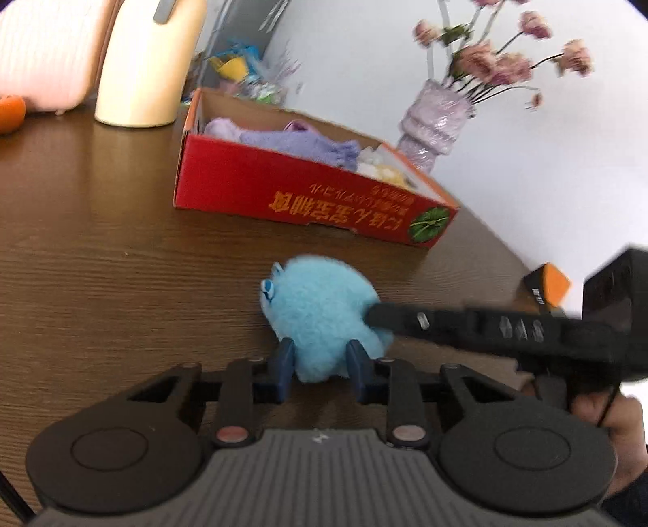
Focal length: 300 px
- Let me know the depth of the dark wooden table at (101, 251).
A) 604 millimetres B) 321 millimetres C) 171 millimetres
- C) 171 millimetres
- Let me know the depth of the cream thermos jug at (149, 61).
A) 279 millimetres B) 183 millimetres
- A) 279 millimetres
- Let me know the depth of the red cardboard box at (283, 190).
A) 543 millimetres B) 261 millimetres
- B) 261 millimetres
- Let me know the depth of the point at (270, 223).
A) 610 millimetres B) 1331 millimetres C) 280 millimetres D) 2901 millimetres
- C) 280 millimetres
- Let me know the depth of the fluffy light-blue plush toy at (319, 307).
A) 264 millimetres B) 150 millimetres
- B) 150 millimetres
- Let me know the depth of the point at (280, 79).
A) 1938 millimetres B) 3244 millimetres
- A) 1938 millimetres
